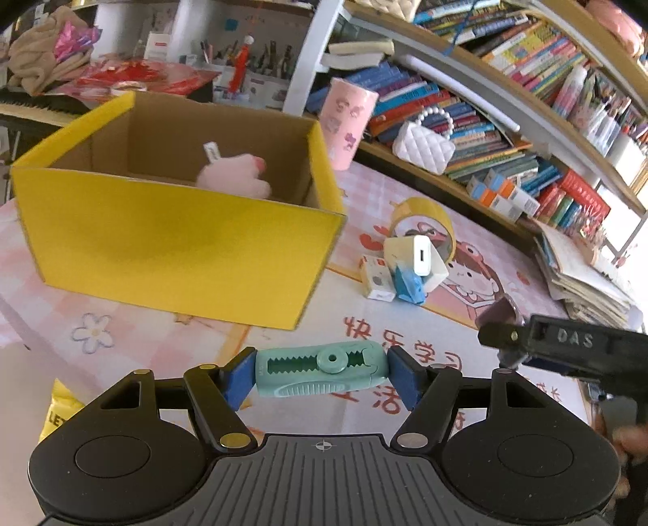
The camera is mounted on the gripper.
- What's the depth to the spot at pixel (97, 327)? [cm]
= 18.5
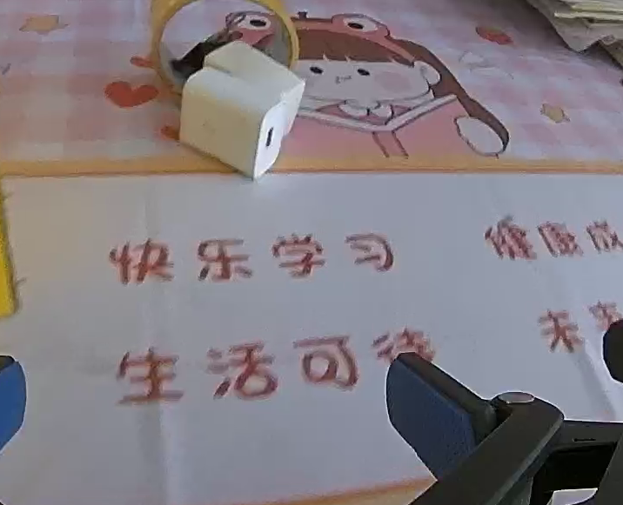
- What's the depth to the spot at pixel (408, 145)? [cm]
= 40.5
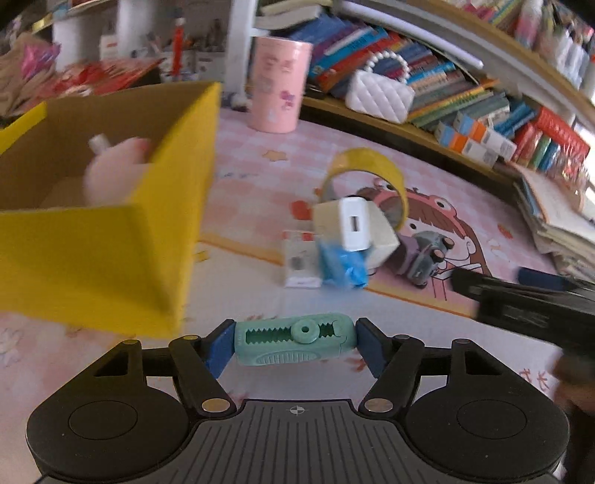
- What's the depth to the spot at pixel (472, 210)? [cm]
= 40.3
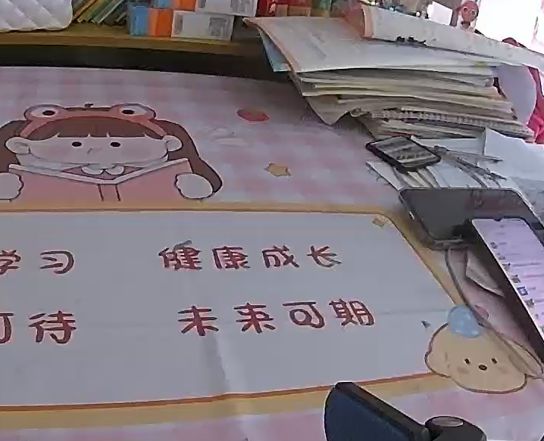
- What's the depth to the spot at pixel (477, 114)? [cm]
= 68.5
